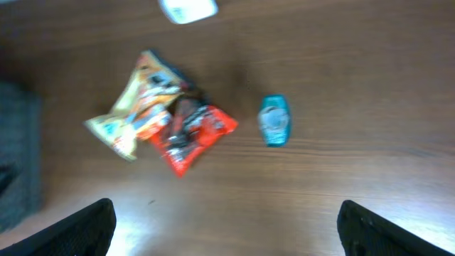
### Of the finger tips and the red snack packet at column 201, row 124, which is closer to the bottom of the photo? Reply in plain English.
The finger tips are nearer the bottom of the photo than the red snack packet at column 201, row 124.

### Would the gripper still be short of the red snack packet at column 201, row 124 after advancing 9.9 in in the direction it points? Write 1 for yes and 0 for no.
1

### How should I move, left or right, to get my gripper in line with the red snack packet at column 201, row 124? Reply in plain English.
The red snack packet at column 201, row 124 lies to the gripper's left.

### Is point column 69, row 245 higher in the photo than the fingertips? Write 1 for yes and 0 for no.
0.

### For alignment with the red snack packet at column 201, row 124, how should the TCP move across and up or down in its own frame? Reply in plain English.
To line the gripper up with the red snack packet at column 201, row 124 in its own frame, it should move 1.9 in to the left and 4.2 in down.

